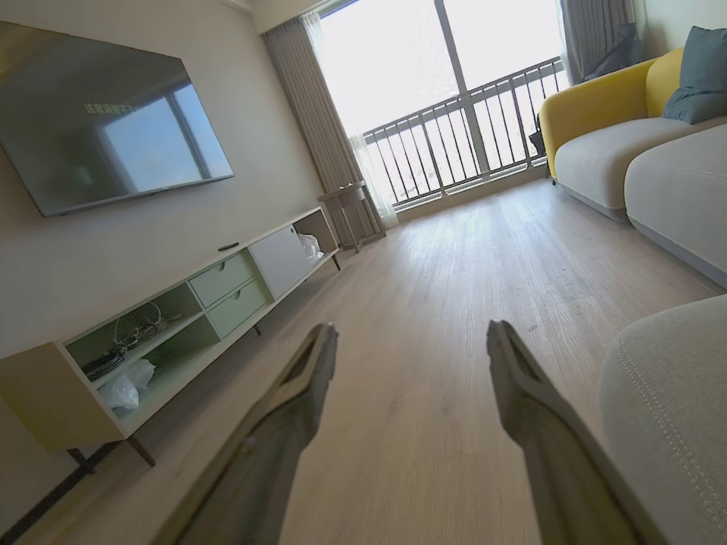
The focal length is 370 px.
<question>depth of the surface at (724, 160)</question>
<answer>2.6 ft</answer>
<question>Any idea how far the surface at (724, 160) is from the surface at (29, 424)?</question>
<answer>6.9 ft</answer>
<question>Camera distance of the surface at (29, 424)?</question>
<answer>4.1 ft</answer>
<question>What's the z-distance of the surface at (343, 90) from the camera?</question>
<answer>11.1 ft</answer>
